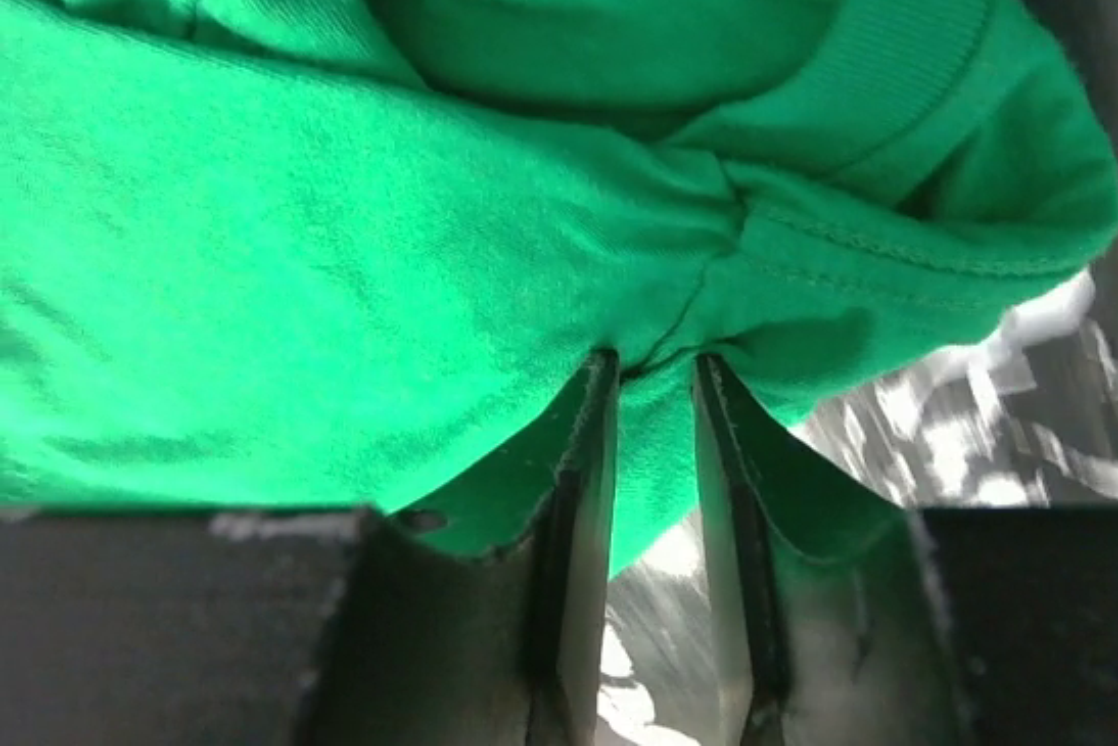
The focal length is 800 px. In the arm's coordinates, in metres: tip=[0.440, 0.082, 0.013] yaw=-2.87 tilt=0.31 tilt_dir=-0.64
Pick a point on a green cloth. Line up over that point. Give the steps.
Green cloth: at (493, 80)
Going straight down, the gripper lands at: (652, 368)
Error right in the image ≈ -0.027 m
Error up in the image ≈ 0.052 m
Image right, in the arm's axes = (cos(yaw), sin(yaw)) = (cos(-2.87), sin(-2.87)) = (-0.963, -0.268)
Image up, in the arm's axes = (-sin(yaw), cos(yaw)) = (0.268, -0.963)
Move = error right * image right + error up * image up = -0.027 * (-0.963, -0.268) + 0.052 * (0.268, -0.963) = (0.040, -0.043) m
New position = tip + move = (0.440, 0.082) + (0.040, -0.043) = (0.480, 0.039) m
Distance to move = sqrt(0.040^2 + (-0.043)^2) = 0.059 m
Lined up to begin with (within 0.02 m)? 0.059 >= 0.02, so no
